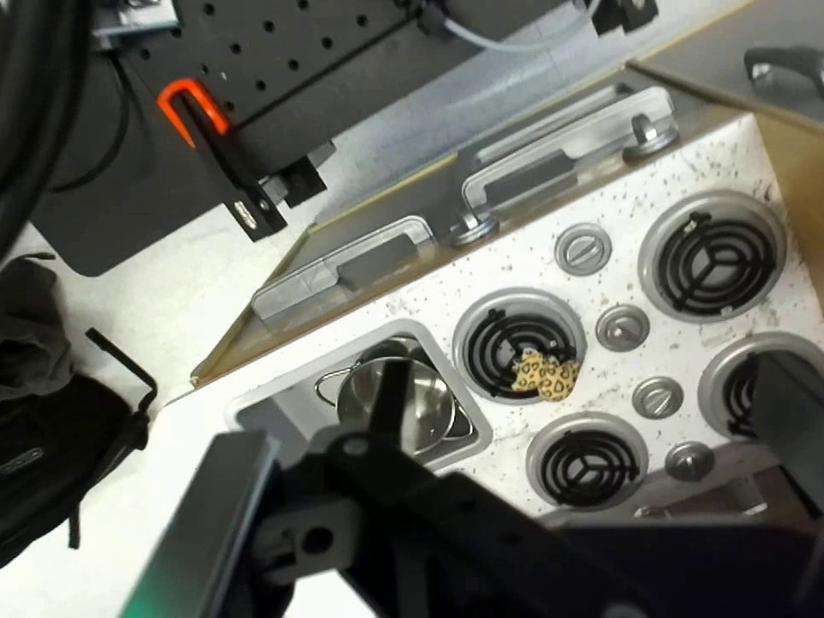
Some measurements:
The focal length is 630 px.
[request] What's the minimum gripper opening that fits around the burner located at x=717, y=241? Answer in inches. Format: JSON
[reply] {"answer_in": 5.1}
[request] Tell me how far into the scene the burner located at x=717, y=241 sits, measured from the camera. Answer in inches. Format: JSON
[reply] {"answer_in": 22.5}
